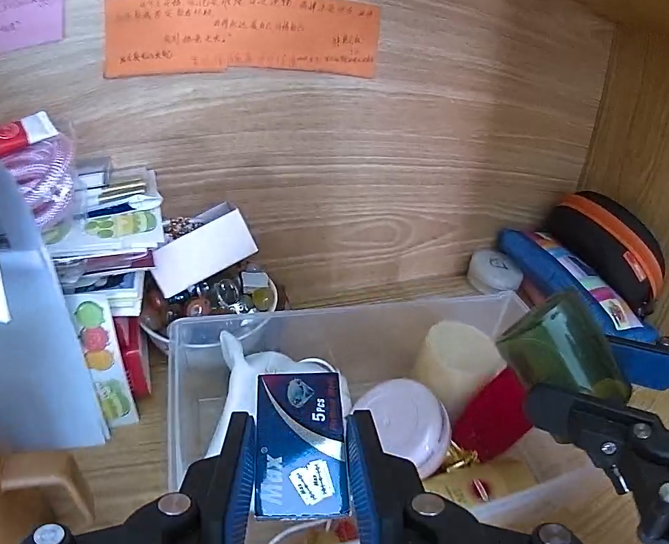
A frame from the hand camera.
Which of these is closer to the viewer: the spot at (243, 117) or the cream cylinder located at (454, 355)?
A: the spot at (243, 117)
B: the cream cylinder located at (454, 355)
B: the cream cylinder located at (454, 355)
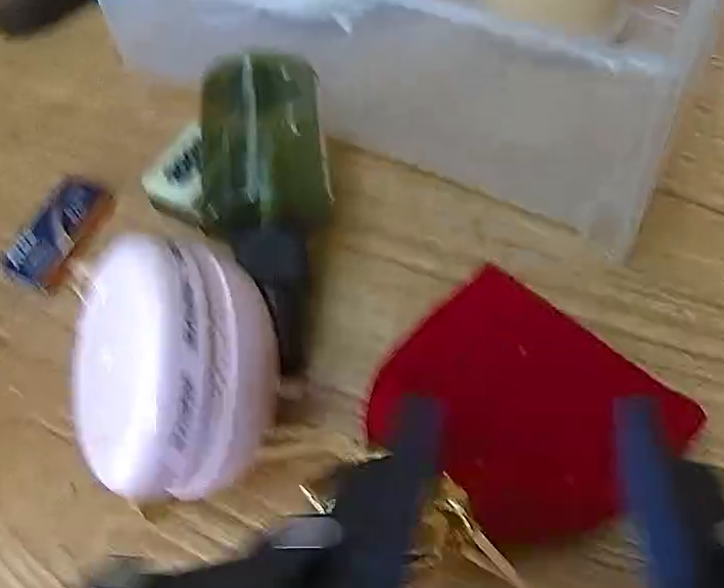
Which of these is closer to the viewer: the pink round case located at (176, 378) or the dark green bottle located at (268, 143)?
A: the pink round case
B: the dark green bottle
A: the pink round case
